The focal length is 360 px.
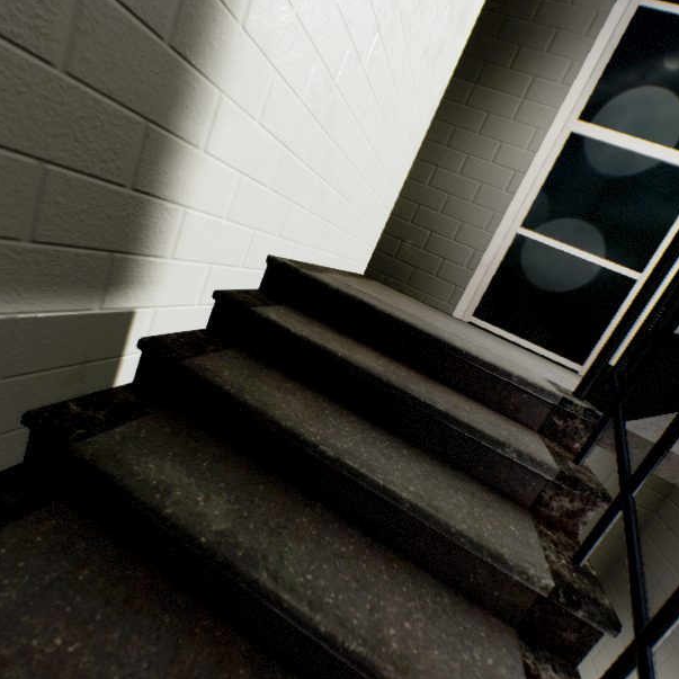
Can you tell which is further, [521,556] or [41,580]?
[521,556]

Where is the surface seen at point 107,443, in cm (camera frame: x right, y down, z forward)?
(-61, 27, 94)

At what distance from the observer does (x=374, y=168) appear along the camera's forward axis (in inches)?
93.0

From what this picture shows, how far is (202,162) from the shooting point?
107 cm

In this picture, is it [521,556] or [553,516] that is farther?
[553,516]

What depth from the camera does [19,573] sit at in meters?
0.75

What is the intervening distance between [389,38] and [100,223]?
1.66m

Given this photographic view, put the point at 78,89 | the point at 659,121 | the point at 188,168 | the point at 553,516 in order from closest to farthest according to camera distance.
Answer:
the point at 78,89
the point at 188,168
the point at 553,516
the point at 659,121

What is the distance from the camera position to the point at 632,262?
2.90 metres

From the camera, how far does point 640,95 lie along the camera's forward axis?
2759mm

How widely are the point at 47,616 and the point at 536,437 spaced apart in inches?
57.8

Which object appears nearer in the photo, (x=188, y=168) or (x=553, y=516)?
(x=188, y=168)

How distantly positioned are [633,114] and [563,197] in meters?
0.73

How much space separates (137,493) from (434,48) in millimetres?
2900

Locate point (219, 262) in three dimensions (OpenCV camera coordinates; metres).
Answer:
(-0.45, -0.29, 1.36)

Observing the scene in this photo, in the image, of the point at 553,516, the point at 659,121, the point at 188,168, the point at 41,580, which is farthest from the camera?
the point at 659,121

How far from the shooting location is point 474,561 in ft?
3.12

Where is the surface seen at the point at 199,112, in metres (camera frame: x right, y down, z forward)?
(-0.38, -0.62, 0.98)

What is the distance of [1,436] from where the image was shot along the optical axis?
899 millimetres

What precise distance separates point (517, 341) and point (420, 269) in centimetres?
107

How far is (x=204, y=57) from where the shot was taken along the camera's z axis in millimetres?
916

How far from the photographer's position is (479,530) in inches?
37.5

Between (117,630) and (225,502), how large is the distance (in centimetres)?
30
